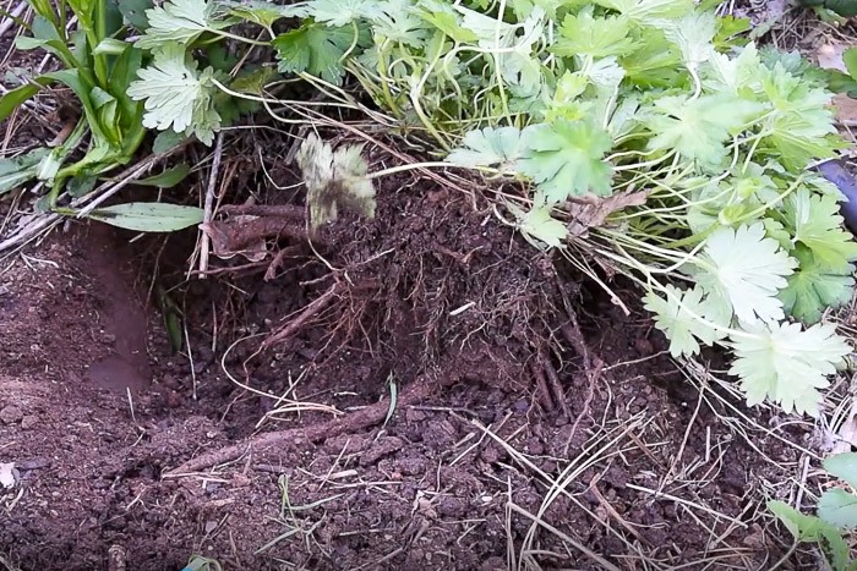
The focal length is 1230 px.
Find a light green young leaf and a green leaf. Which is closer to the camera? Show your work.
Light green young leaf: pixel (787, 363), depth ≈ 62.0 cm
Green leaf: pixel (148, 217), depth ≈ 76.3 cm
Depths: 62.0 < 76.3
Answer: light green young leaf
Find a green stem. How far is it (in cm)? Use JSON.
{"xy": [408, 168], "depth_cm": 67.9}
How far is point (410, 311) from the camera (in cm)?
74.4
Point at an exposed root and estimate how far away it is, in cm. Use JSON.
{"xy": [307, 433], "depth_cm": 70.6}
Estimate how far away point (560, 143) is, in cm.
61.7
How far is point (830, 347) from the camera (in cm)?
61.8
